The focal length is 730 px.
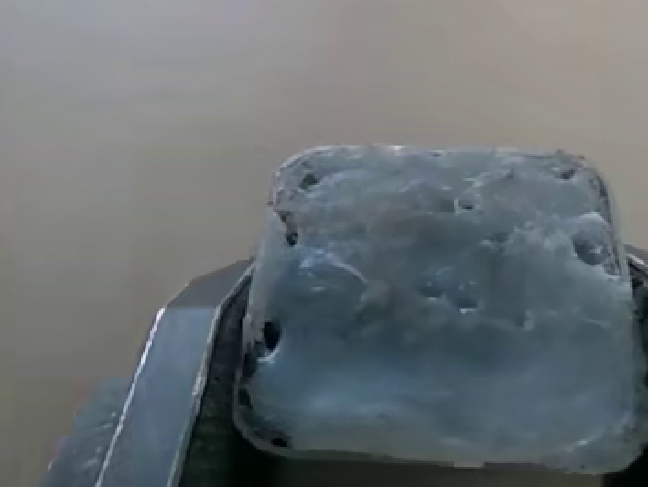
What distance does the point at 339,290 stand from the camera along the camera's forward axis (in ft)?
0.25

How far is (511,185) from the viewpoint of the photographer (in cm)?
8.4

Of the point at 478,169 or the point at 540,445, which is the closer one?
the point at 540,445

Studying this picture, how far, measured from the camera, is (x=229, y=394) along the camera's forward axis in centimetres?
7.1

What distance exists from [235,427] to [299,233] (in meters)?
0.02

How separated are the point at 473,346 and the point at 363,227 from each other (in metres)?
0.02

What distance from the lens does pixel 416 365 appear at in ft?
0.23

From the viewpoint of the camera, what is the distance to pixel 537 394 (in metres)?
0.07

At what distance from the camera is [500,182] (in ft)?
0.28

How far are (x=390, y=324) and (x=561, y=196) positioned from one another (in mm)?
26

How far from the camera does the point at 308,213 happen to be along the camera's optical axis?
8.4 centimetres

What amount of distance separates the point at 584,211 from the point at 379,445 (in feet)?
0.12

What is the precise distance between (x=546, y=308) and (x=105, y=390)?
0.04 meters

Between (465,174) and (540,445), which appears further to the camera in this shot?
(465,174)

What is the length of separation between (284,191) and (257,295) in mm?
16

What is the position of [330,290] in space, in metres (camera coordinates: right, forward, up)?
(0.001, 0.077, -0.005)

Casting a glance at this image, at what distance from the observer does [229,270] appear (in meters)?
0.09

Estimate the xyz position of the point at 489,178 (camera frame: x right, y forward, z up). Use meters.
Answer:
(0.020, 0.085, 0.008)

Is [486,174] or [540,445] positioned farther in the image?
[486,174]

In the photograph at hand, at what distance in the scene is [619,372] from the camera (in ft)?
0.23

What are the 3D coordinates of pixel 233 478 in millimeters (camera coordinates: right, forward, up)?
(-9, 70, -22)
